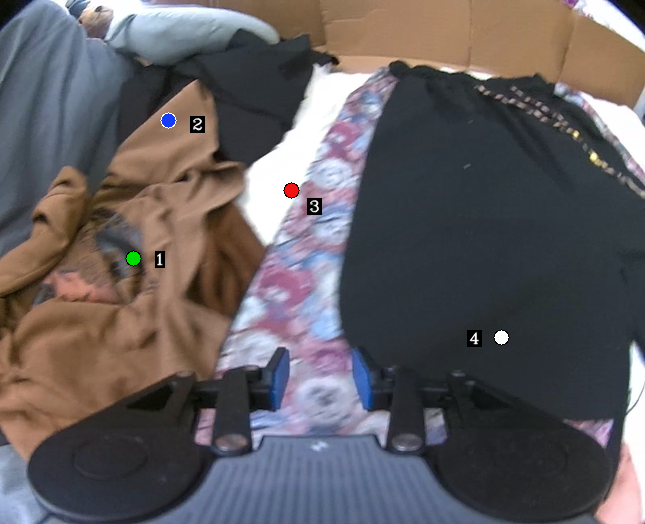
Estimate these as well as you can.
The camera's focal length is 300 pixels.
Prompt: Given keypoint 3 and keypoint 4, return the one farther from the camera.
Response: keypoint 3

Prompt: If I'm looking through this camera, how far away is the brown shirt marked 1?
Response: 0.275 meters

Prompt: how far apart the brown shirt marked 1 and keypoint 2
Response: 0.167 meters

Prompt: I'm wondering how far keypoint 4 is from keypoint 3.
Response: 0.235 meters

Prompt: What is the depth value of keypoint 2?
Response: 0.289 meters

